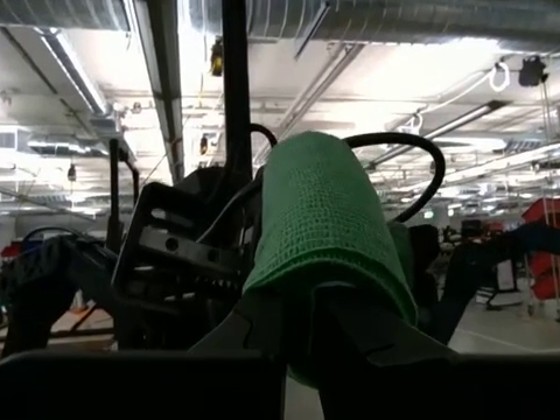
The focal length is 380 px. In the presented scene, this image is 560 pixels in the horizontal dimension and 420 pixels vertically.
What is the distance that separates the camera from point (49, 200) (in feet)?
17.63

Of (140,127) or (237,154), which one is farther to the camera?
(140,127)

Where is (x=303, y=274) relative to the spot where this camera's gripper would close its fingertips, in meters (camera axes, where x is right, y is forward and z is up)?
(0.001, -0.021, 0.005)

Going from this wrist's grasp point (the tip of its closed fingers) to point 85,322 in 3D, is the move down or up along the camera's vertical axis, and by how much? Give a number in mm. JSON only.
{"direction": "down", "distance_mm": 572}

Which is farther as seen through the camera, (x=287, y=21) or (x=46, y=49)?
(x=46, y=49)

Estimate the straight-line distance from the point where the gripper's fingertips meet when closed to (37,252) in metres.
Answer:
0.40

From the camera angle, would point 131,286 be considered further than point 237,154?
No

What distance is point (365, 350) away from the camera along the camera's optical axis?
6.0 cm

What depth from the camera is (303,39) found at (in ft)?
8.76

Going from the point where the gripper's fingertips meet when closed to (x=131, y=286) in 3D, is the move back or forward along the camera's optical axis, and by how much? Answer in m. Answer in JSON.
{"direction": "forward", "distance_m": 0.062}

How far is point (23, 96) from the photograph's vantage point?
4048 mm

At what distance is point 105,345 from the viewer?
5.783 feet

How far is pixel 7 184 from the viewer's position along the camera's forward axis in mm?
5072

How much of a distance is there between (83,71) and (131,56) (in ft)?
1.62

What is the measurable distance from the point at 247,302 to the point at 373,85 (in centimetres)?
419.9

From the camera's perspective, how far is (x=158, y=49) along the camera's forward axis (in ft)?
7.35

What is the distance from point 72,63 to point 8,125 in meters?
2.07

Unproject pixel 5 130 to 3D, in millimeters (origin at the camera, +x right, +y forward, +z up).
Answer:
(-3432, 4528, 997)

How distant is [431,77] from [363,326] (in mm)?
4294

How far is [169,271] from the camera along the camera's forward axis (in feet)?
0.58

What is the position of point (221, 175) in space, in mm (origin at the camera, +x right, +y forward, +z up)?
(-44, 278, 25)

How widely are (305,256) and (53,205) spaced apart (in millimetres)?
6297

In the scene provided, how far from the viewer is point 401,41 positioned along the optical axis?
2.80 meters

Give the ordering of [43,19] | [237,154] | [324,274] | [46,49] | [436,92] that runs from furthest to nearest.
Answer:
[436,92], [46,49], [43,19], [237,154], [324,274]

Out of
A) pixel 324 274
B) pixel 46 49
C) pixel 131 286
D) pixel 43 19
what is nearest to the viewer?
pixel 324 274

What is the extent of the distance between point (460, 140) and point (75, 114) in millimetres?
4782

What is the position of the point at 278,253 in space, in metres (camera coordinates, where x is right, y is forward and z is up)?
(-0.001, 0.092, -0.011)
